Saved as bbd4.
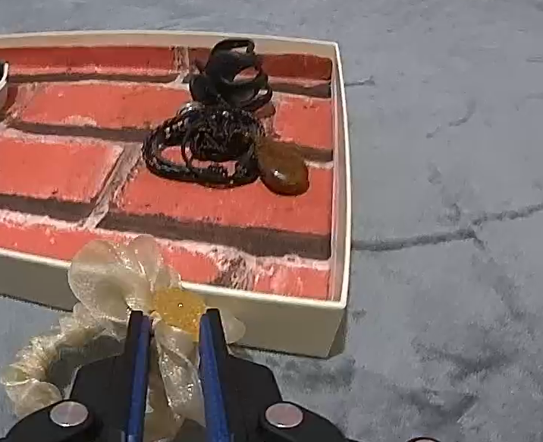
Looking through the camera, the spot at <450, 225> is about twenty-five centimetres away.
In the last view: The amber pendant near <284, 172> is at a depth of twenty-five centimetres.
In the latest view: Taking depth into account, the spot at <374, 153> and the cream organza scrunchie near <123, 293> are twenty-one centimetres apart.
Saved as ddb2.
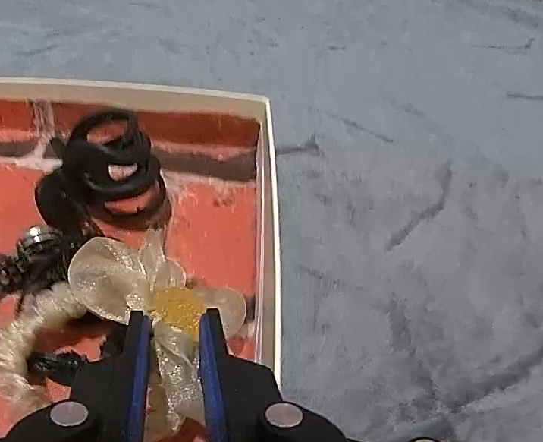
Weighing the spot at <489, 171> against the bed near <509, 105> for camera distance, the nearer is the spot at <489, 171>.
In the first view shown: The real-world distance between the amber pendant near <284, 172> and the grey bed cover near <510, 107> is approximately twenty-three centimetres.
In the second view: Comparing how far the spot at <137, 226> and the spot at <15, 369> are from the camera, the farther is the spot at <137, 226>.
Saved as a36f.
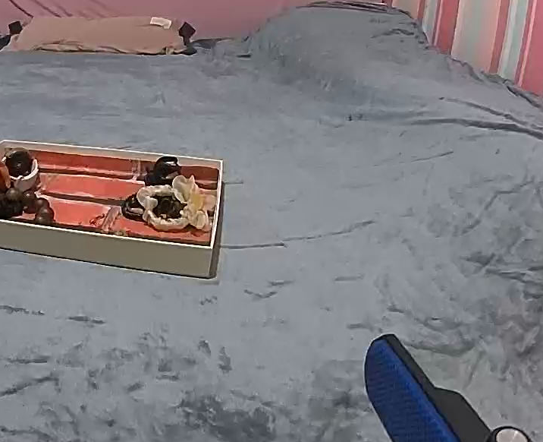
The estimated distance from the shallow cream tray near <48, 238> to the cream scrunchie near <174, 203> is sixteen centimetres.
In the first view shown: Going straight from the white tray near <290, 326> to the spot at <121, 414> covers ten centimetres.
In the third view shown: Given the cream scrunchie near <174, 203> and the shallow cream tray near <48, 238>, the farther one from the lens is the cream scrunchie.
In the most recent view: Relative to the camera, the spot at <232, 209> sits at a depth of sixty centimetres.
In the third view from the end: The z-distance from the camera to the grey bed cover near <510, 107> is thirty-five centimetres.
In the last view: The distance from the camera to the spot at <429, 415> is nine centimetres.
